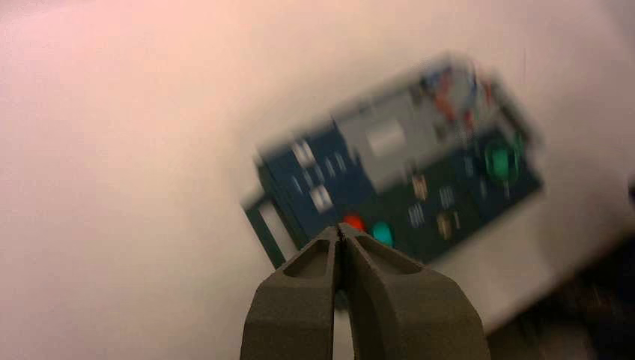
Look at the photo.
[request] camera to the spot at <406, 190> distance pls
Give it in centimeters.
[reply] About 39.2 cm.
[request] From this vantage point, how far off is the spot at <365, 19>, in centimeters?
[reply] About 55.5 cm.
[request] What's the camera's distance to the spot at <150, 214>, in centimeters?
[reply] About 43.2 cm.
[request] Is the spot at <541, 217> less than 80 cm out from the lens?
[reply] Yes.
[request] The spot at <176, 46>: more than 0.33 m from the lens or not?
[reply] Yes.
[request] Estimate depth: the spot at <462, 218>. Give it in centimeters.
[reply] About 39.0 cm.
